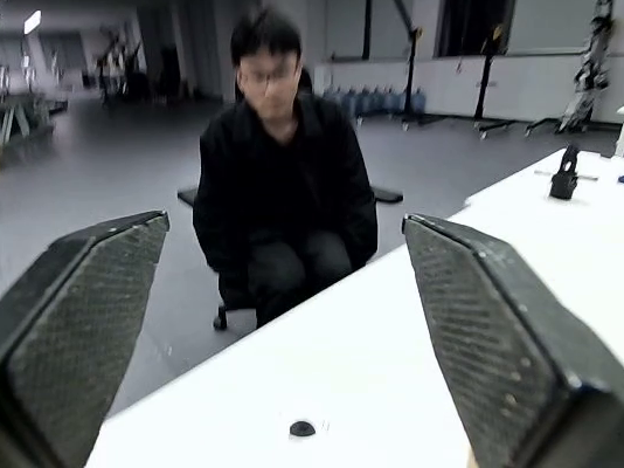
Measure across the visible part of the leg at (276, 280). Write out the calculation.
Actual span: about 15.4 cm
Opposite edges: (249, 287), (305, 274)
Apparent span = sqrt((305 - 249)^2 + (287 - 274)^2) = 57 px
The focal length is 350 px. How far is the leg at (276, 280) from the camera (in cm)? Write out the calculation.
Distance = focal length * actual span / apparent span = 350 * 15.4 / 57 = 94.6 cm
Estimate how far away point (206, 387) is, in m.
0.417
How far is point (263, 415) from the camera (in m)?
0.384
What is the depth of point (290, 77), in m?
0.791
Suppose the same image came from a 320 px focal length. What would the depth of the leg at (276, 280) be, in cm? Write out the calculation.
Distance = focal length * actual span / apparent span = 320 * 15.4 / 57 = 86.5 cm
